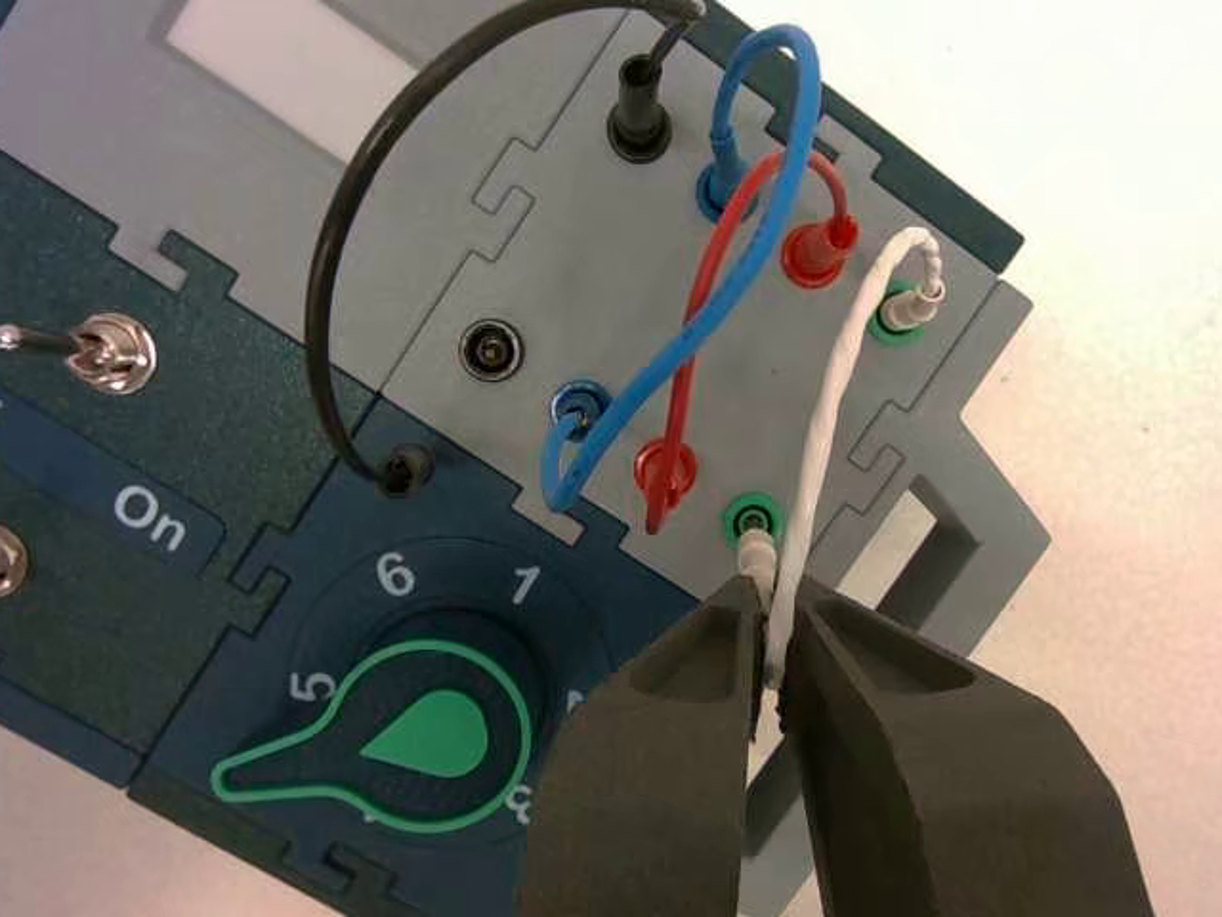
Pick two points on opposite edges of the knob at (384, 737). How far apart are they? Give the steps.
True size ≈ 3.8 cm
Opposite edges: (341, 682), (455, 828)
Size in the image = sqrt((455 - 341)^2 + (828 - 682)^2) = 185 px
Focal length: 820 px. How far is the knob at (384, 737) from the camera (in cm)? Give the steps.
Depth = focal length * true size / size in the image = 820 * 3.8 / 185 = 16.8 cm
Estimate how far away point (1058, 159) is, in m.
0.27
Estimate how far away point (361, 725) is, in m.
0.16
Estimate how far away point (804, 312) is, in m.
0.18
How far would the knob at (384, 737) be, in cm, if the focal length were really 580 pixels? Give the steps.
Depth = focal length * true size / size in the image = 580 * 3.8 / 185 = 11.9 cm
